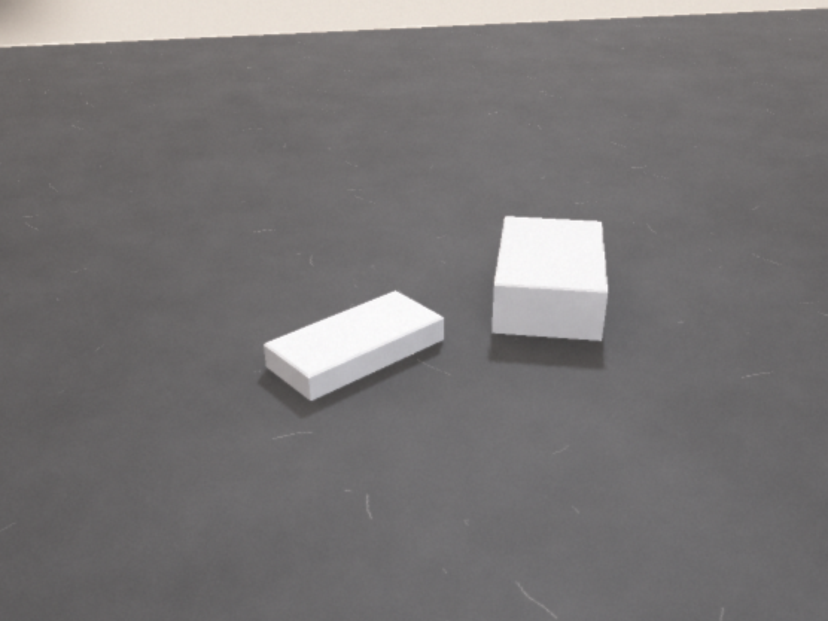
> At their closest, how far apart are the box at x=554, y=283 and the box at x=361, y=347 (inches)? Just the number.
0.8
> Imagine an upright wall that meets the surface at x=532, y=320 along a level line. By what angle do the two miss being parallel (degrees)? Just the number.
0
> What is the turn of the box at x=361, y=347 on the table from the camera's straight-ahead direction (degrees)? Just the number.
50
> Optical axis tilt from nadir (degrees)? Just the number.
61
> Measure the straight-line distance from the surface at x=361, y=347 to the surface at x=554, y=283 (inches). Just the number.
3.3
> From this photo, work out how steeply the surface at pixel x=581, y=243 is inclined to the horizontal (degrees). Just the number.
0
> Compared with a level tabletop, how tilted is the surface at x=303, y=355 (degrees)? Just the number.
0
